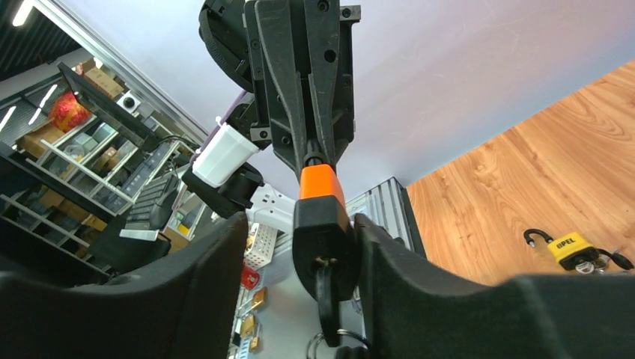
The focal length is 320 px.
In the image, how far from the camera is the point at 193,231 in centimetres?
428.9

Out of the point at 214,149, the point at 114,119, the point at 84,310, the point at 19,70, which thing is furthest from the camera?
the point at 19,70

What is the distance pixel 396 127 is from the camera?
77.4 centimetres

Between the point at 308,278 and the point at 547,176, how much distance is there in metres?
0.607

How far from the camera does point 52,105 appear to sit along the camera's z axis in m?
3.937

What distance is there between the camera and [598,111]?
57.8cm

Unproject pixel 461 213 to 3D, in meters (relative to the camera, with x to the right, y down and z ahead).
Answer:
(0.291, 0.071, 0.634)

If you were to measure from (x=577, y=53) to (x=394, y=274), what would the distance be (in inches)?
31.95

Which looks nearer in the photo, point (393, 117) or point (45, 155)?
point (393, 117)

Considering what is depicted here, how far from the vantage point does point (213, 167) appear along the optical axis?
49.3cm

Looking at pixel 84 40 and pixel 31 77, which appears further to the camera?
pixel 31 77

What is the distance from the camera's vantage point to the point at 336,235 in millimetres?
113

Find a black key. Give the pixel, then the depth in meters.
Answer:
(326, 299), 0.107 meters

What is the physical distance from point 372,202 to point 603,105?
0.500m

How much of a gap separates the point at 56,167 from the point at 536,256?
187.13 inches

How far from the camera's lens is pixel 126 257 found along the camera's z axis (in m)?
3.370

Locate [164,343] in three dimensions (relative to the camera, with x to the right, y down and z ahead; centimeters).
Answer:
(-3.2, 3.5, 6.7)

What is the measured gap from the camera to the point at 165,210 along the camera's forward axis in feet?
2.273
